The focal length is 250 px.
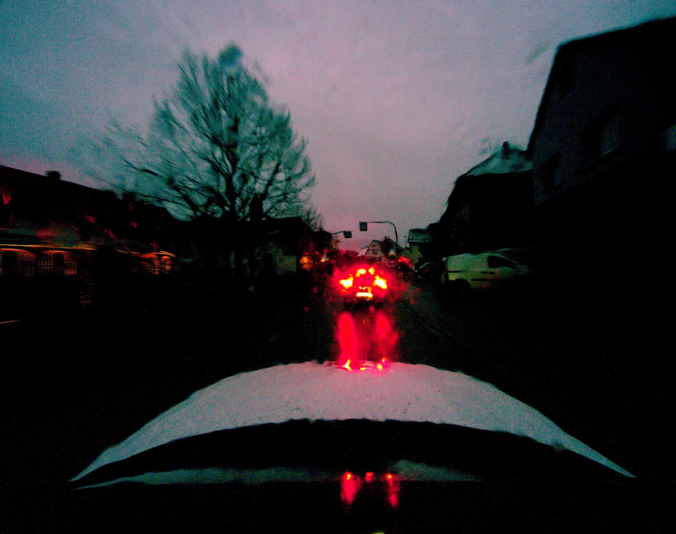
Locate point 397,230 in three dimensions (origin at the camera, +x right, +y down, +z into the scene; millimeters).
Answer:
(5834, -3687, 26799)

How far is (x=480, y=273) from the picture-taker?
35.9 feet

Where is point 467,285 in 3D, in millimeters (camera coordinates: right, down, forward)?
(5547, 877, 11232)

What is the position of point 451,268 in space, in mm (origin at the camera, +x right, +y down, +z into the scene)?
(4827, 143, 11238)

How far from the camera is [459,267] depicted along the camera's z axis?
11.2 metres

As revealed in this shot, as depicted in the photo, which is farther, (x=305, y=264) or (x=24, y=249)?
(x=305, y=264)

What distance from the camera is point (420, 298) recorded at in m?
10.8

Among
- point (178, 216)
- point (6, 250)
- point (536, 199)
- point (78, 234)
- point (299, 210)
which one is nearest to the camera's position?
point (6, 250)

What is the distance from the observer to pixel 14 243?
6.70 meters

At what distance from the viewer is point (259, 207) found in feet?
40.4

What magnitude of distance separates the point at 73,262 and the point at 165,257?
394 cm

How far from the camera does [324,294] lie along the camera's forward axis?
3676 cm

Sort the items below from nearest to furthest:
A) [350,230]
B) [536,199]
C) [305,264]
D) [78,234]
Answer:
[536,199] → [78,234] → [350,230] → [305,264]

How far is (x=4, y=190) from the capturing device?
18.0 metres

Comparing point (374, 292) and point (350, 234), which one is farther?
point (350, 234)

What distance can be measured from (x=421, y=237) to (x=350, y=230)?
71.8ft

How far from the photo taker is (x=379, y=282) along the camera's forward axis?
9.63 m

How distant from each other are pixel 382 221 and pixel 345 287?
1891cm

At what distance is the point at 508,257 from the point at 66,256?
15452 millimetres

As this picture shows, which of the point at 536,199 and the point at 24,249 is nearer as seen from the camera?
the point at 24,249

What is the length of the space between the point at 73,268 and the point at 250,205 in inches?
238

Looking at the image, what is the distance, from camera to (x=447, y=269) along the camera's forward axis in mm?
10955

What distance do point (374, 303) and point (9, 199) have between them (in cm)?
2665
